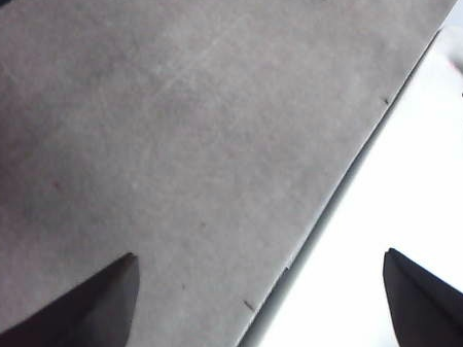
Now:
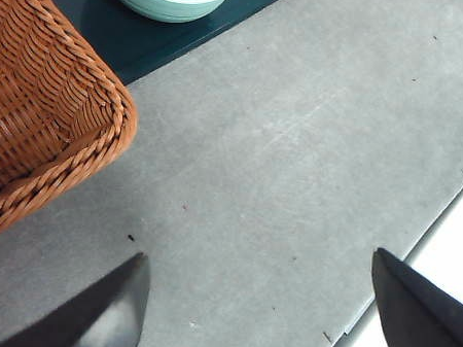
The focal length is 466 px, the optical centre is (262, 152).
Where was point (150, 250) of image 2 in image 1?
[17, 246]
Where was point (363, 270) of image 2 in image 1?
[283, 224]
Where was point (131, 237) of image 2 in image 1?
out of view
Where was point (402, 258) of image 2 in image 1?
[325, 204]
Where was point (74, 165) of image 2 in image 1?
out of view
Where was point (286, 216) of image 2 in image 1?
[189, 177]
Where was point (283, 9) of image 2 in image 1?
out of view
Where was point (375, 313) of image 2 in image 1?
[299, 268]
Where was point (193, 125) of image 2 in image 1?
[57, 78]
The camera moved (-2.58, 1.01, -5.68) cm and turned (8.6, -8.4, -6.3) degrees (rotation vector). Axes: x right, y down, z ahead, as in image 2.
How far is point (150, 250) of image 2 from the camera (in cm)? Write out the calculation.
In image 1: (17, 246)
Lens distortion: small
Without the rotation = (17, 246) rotated by (-8.6, 8.4, 6.3) degrees = (79, 289)
Parallax in x = 79 - 150 = -71 px
Pixels from centre = 79 - 262 = -183 px
Depth = (focal length × move right - pixels from centre × move ahead) / parallax = (466 × (-2.58) - (-183) × (-5.68)) / (-71) = (-1202.28 - 1039.44) / (-71) = -2241.72 / (-71) = 31.6 cm
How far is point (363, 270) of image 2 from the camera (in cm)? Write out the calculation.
In image 1: (283, 224)
Lens distortion: small
Without the rotation = (283, 224) rotated by (-8.6, 8.4, 6.3) degrees = (342, 306)
Parallax in y = 306 - 270 = 36 px
Pixels from centre = 306 - 152 = 154 px
Depth = (focal length × move down - pixels from centre × move ahead) / parallax = (466 × 1.01 - 154 × (-5.68)) / 36 = (470.66 - (-874.72)) / 36 = 1345.38 / 36 = 37.4 cm
